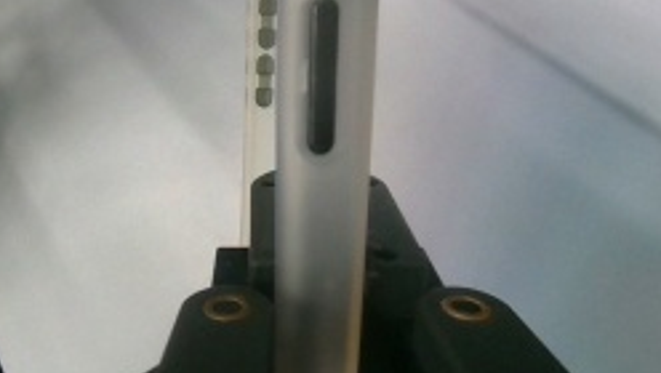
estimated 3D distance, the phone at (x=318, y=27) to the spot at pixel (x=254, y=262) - 36 millimeters.
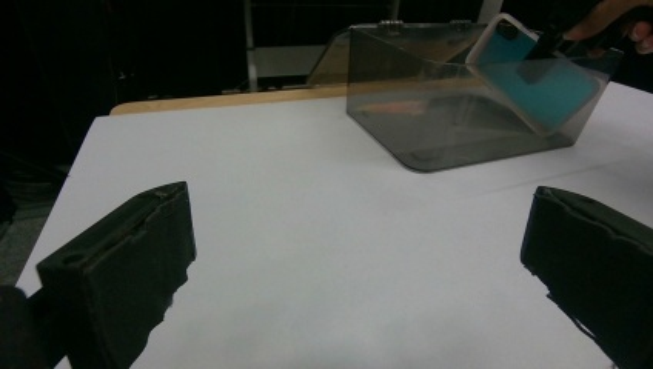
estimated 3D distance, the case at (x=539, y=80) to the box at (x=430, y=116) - 109 millimeters.
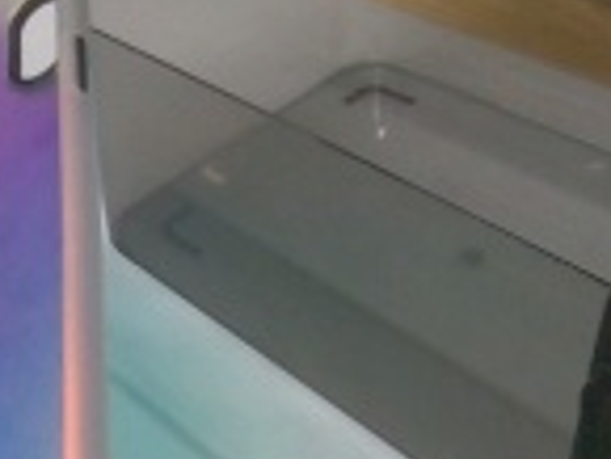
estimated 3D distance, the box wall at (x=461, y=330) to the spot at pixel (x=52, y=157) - 112 millimeters.
